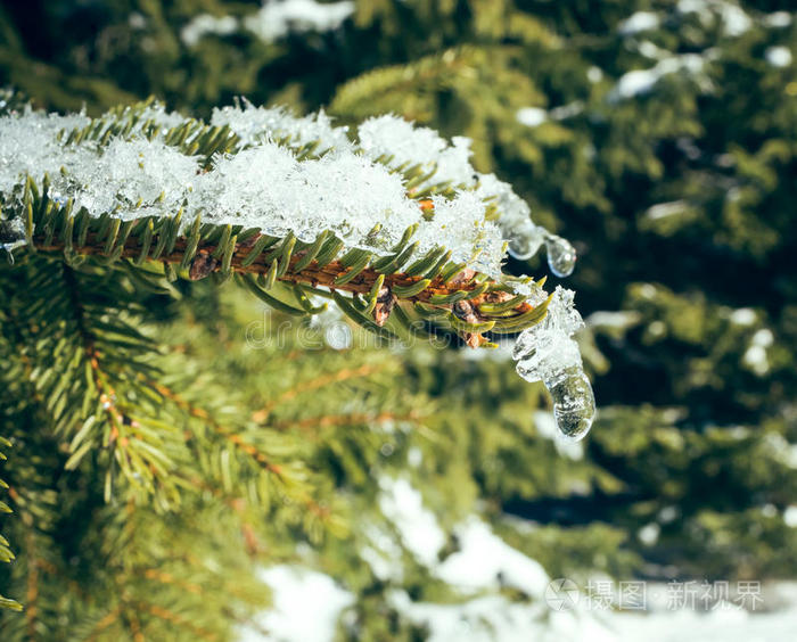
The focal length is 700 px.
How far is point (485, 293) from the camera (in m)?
0.180
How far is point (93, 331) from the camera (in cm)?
22.0
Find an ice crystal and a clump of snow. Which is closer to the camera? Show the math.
Ice crystal: pixel (558, 364), depth: about 17.6 cm
Clump of snow: pixel (465, 175), depth: about 22.5 cm
Comparison: 17.6 < 22.5
Answer: ice crystal
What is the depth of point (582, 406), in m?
0.177
